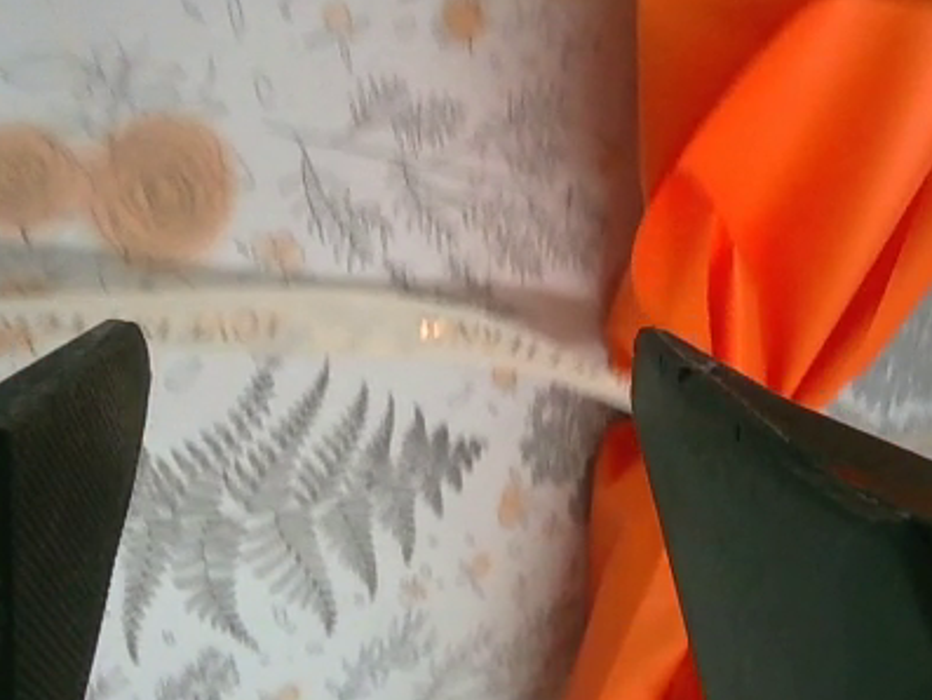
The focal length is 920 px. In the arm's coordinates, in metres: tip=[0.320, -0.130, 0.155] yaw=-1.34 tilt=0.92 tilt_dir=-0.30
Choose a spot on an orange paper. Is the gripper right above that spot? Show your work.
Orange paper: pixel (839, 73)
Spot straight below the gripper: (119, 246)
Offset right in the image ≈ 0.219 m
Offset up in the image ≈ 0.051 m
Image right, in the arm's axes = (cos(yaw), sin(yaw)) = (cos(-1.34), sin(-1.34)) = (0.229, -0.973)
Image up, in the arm's axes = (-sin(yaw), cos(yaw)) = (0.973, 0.229)
Move = offset right · image right + offset up · image up = 0.219 · (0.229, -0.973) + 0.051 · (0.973, 0.229) = (0.100, -0.201) m
Goal = tip + move = (0.320, -0.130) + (0.100, -0.201) = (0.420, -0.331) m
Distance to move = √(0.100² + (-0.201)²) = 0.225 m
Lined up (within 0.02 m)? 0.225 ≥ 0.02, so no
